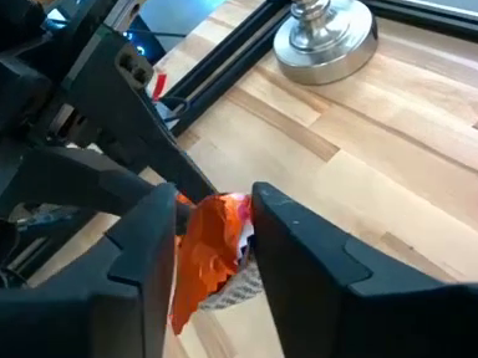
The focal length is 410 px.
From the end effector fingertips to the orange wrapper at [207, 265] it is 1.6cm.
